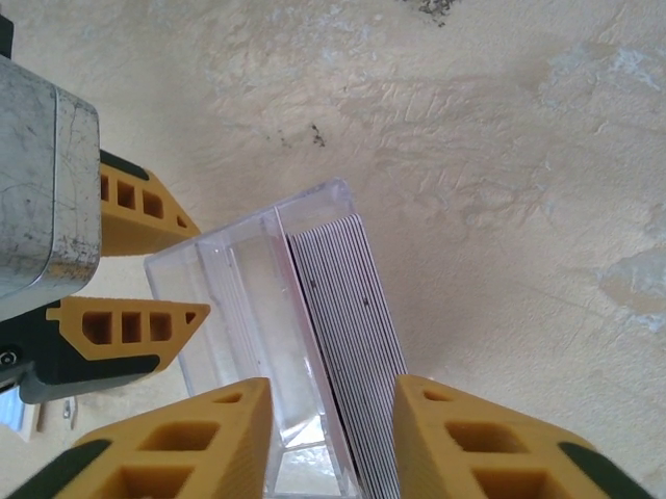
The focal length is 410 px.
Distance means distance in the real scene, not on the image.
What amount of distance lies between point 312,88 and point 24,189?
143 mm

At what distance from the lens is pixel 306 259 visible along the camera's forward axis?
0.143 m

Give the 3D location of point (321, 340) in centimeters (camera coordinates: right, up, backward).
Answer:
(-0.3, -3.2, -14.0)

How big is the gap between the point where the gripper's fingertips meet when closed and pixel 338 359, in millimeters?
45

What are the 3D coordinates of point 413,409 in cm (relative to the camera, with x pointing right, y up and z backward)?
(1.5, -3.0, -7.5)

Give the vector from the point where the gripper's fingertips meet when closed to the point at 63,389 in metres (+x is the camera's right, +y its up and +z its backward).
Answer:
(-0.080, -0.008, -0.026)

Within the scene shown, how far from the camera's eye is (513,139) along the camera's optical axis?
0.163 metres

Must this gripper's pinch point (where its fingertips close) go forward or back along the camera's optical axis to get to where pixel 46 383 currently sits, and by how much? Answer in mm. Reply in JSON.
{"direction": "forward", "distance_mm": 20}

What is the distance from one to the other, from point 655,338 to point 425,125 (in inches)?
4.74

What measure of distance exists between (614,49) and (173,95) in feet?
0.652

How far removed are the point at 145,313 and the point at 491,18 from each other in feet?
0.572

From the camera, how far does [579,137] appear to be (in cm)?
15.5

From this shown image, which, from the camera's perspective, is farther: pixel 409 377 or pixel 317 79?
pixel 317 79

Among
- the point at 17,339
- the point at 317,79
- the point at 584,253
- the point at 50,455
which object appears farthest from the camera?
the point at 50,455

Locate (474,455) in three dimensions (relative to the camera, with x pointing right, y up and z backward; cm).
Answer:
(2.1, -3.1, -6.1)

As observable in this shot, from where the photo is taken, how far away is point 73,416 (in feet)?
0.844

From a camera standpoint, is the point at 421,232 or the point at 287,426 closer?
the point at 421,232

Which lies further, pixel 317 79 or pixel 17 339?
pixel 317 79

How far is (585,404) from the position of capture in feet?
0.530

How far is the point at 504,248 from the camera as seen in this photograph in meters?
0.167

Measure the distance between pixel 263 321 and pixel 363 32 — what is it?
0.142 metres

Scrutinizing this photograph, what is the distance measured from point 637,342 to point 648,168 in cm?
6.5

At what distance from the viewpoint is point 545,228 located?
0.162 m

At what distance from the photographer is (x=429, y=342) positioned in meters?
0.180

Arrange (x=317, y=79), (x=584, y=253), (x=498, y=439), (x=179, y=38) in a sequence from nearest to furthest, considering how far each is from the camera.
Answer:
(x=498, y=439)
(x=584, y=253)
(x=317, y=79)
(x=179, y=38)

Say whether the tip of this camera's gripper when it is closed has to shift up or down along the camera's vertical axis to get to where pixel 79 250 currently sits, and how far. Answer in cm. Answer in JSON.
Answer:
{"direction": "up", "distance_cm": 3.3}

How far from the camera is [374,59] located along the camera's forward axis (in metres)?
0.179
